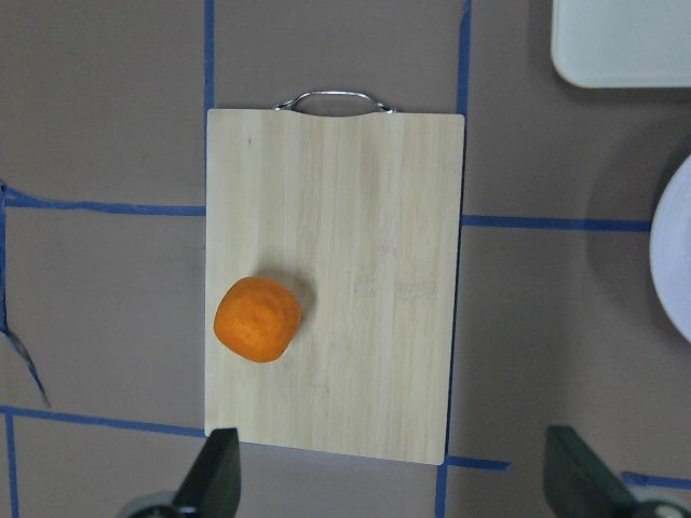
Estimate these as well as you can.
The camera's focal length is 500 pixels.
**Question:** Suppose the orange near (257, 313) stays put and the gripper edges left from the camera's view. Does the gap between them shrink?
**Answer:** yes

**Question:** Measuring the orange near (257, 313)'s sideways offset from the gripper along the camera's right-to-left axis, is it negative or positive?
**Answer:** positive

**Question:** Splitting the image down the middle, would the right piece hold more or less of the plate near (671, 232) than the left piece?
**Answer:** more

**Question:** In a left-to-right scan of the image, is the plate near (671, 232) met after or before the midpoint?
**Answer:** after

